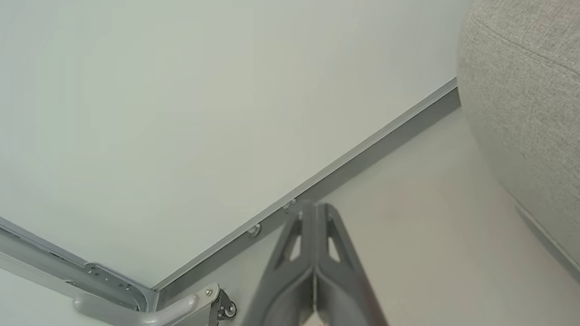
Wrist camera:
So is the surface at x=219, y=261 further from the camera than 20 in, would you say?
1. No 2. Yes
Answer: 2
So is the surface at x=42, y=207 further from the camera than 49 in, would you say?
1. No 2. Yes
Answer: 1
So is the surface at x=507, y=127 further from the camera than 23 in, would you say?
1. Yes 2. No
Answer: 2
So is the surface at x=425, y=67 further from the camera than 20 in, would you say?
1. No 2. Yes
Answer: 2
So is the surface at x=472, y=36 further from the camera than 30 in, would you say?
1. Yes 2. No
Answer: 2
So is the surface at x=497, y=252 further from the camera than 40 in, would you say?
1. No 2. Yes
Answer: 1
